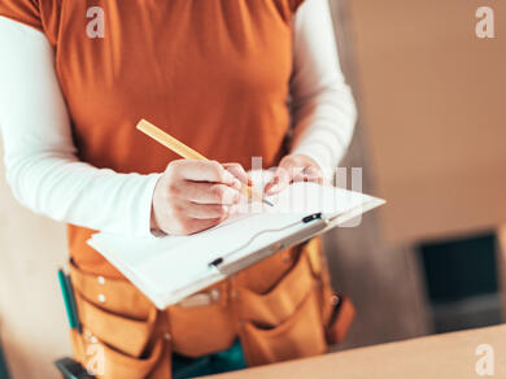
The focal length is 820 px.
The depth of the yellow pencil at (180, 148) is 92.2 centimetres.
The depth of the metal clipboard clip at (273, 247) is 91.5 centimetres.
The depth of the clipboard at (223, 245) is 90.7 centimetres.
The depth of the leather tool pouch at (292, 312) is 106.7 centimetres.
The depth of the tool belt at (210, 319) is 103.1 centimetres.
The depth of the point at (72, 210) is 92.8 centimetres.
